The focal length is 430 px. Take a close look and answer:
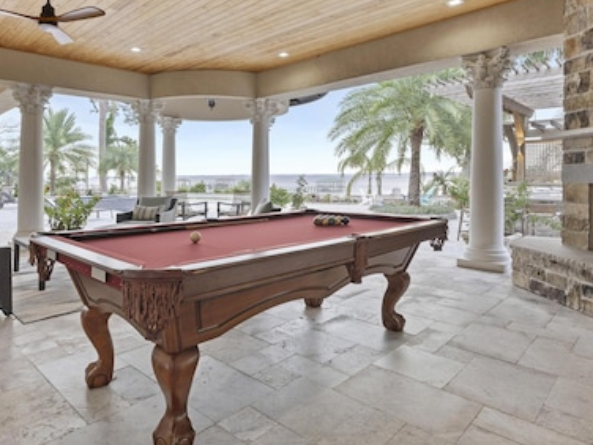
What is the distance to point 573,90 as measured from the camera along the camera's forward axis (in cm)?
470

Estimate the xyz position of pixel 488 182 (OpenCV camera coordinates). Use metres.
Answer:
(2.53, -0.58, 5.97)

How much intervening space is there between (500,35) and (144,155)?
6.77m

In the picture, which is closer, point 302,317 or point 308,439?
point 308,439

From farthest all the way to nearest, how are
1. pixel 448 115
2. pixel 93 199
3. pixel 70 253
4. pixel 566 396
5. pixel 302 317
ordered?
1. pixel 448 115
2. pixel 93 199
3. pixel 302 317
4. pixel 566 396
5. pixel 70 253

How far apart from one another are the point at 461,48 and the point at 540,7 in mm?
945

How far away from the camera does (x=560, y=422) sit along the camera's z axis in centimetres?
253

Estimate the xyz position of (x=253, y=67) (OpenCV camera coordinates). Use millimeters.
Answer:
(-877, -3063, 8027)

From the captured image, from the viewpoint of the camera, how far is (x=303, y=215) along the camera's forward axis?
14.9 ft

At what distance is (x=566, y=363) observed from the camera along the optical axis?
3.27m

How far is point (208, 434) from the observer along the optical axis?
7.44 feet

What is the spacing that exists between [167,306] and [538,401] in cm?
223

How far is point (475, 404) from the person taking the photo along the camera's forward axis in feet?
8.73

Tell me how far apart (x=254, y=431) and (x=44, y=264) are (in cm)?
163

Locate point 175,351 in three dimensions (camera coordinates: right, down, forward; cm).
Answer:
(-58, 59, 203)

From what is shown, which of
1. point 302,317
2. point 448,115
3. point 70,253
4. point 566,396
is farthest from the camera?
point 448,115

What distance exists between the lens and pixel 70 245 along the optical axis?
95.4 inches

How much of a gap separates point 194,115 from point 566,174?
9.41 m

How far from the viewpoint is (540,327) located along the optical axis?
395 cm

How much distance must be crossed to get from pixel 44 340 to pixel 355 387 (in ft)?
7.92

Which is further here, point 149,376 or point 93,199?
point 93,199

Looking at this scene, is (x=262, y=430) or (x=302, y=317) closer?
(x=262, y=430)

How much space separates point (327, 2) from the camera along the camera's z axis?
4.93m
